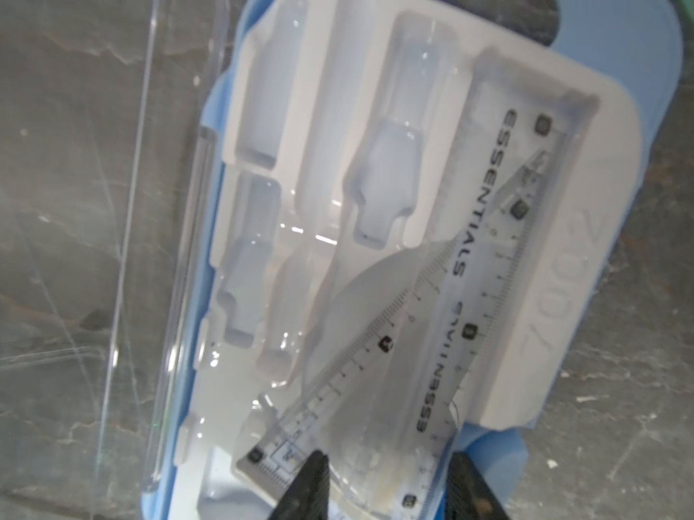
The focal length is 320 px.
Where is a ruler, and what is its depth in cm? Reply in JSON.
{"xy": [385, 513], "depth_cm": 10.3}
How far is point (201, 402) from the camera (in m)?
0.095
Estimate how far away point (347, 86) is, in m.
0.072
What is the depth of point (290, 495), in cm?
7.0
